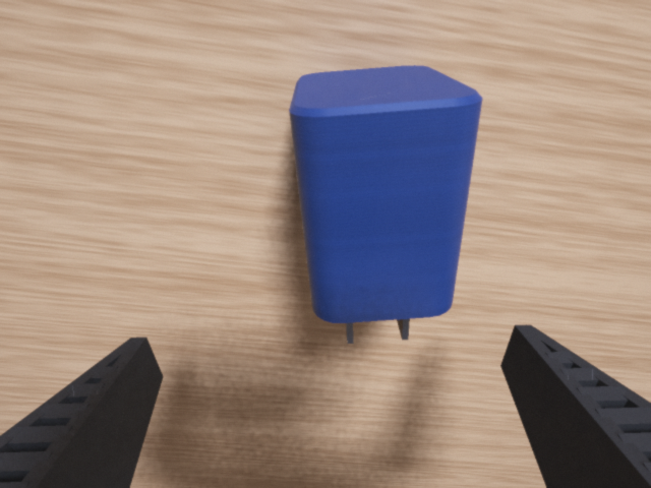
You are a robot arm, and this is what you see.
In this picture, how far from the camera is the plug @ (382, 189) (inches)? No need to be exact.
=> 2 in
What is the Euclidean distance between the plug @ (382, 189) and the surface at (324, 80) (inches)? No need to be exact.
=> 1 in
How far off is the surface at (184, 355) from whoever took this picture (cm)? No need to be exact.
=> 13 cm
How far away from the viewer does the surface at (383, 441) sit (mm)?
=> 156 mm
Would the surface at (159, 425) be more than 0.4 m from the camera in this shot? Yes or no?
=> No
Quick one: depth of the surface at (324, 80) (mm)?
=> 69 mm
